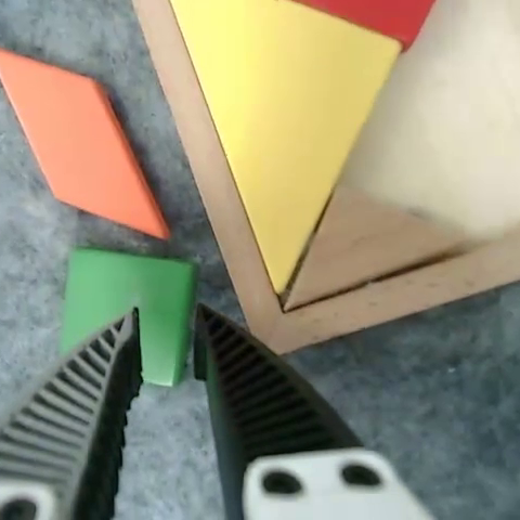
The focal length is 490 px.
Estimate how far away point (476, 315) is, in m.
0.13
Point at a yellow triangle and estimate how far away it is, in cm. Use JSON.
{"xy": [291, 76], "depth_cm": 12.6}
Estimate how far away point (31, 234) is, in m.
0.15
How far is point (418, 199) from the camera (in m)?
0.13
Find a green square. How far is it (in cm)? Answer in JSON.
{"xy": [108, 282], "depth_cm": 13.6}
